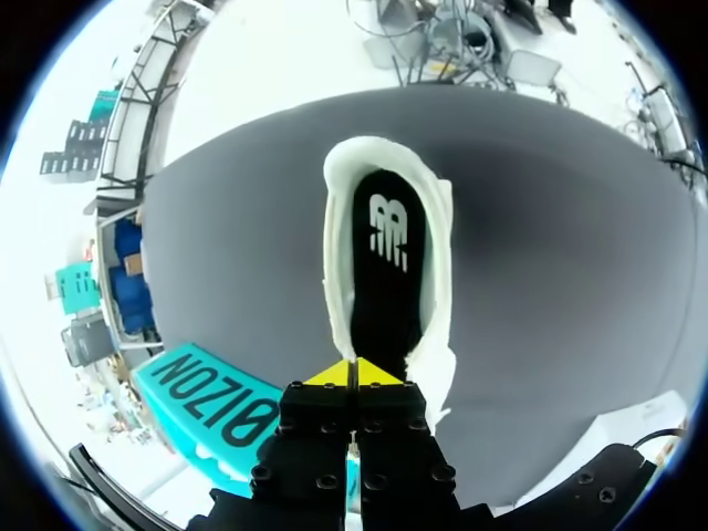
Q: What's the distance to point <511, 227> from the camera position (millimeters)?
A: 176
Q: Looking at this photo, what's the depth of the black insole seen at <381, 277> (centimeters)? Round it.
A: 18
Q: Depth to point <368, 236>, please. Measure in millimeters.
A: 179
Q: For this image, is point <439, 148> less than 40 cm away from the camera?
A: yes
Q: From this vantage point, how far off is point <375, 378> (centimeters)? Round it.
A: 9
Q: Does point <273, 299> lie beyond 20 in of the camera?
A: no
